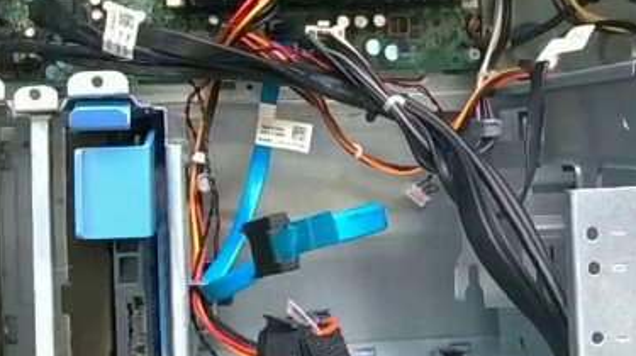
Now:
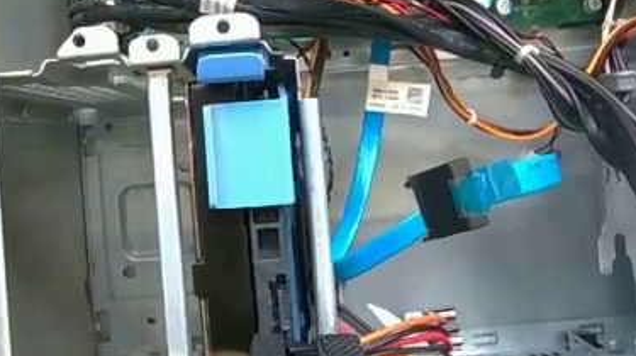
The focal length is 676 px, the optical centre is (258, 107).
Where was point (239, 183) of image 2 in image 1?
[102, 218]
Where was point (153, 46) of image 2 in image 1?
[35, 95]
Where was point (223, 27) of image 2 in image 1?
[97, 82]
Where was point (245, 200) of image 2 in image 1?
[106, 233]
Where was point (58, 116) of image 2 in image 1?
out of view
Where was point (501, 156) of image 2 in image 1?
[386, 187]
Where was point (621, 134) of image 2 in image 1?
[463, 180]
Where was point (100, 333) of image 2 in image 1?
[8, 336]
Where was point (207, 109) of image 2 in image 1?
[79, 152]
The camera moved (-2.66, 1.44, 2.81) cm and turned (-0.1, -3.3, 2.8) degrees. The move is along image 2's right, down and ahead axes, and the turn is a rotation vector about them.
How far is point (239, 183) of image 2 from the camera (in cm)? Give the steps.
In image 1: (102, 218)
Lens distortion: small
Corrected for the turn = (102, 218) rotated by (0.1, 3.3, -2.8) degrees = (148, 222)
Disparity in x = 148 − 239 = -91 px
Pixels from centre = 148 − 258 = -110 px
Depth = (focal length × move right − pixels from centre × move ahead) / disparity = (676 × (-2.66) − (-110) × 2.81) / (-91) = (-1798.16 − (-309.1)) / (-91) = -1489.06 / (-91) = 16.4 cm
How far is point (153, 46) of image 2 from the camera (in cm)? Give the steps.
In image 1: (35, 95)
Lens distortion: small
Corrected for the turn = (35, 95) rotated by (0.1, 3.3, -2.8) degrees = (77, 104)
Disparity in x = 77 − 153 = -76 px
Pixels from centre = 77 − 258 = -181 px
Depth = (focal length × move right − pixels from centre × move ahead) / disparity = (676 × (-2.66) − (-181) × 2.81) / (-76) = (-1798.16 − (-508.61)) / (-76) = -1289.55 / (-76) = 17.0 cm
